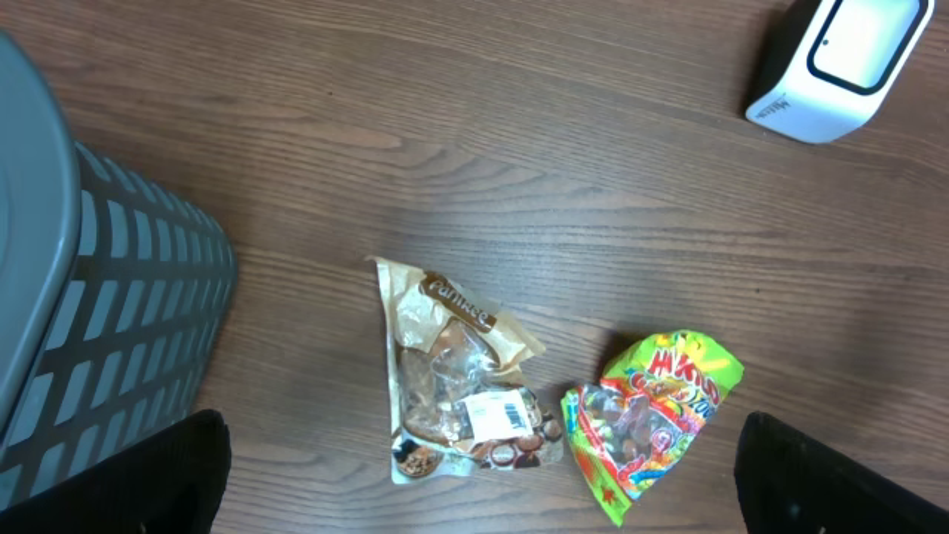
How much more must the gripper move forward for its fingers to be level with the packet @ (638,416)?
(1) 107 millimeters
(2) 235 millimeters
2
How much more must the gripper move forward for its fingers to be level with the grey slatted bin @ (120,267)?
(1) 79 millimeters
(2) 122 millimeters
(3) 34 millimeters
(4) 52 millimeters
2
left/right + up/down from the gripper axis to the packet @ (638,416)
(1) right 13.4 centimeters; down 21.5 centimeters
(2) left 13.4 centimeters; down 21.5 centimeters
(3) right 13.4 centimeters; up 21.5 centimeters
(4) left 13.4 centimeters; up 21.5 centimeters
1
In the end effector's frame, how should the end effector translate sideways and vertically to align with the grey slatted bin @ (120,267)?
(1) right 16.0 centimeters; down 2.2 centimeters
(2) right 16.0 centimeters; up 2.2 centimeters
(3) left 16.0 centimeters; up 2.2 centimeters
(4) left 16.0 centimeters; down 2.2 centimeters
4
